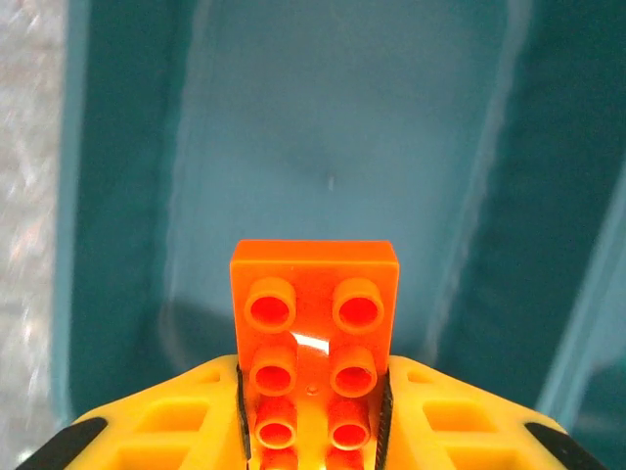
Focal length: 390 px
Operator: So how far away from us is the orange six-stud lego @ (315,294) in this picture? Roughly is fine.
Robot: 72 mm
Operator: Which of the spot at (396,321) and the spot at (324,63) is the camera farther from?
Robot: the spot at (396,321)
Operator: When you look at this picture and think about how far things are from the camera, which would you say is nearer, the spot at (360,196) or the spot at (138,374)?
Robot: the spot at (138,374)
Operator: How far does the camera sit from the spot at (175,373)? Roughly is fine.
Robot: 180 mm
Operator: Tell me the distance between the camera and the spot at (415,143). Roughly is fine.
Robot: 170 mm
Operator: What depth would a depth sensor at the camera report for the spot at (195,313)? Roughly is fine.
Robot: 182 mm
Operator: Give the 3D distance separating the orange six-stud lego @ (315,294) and the spot at (360,196). Roughly is fine.
Robot: 108 mm
Operator: Give an estimate of the distance between the spot at (138,374) and the spot at (415,143). Roughly is fine.
Robot: 151 mm
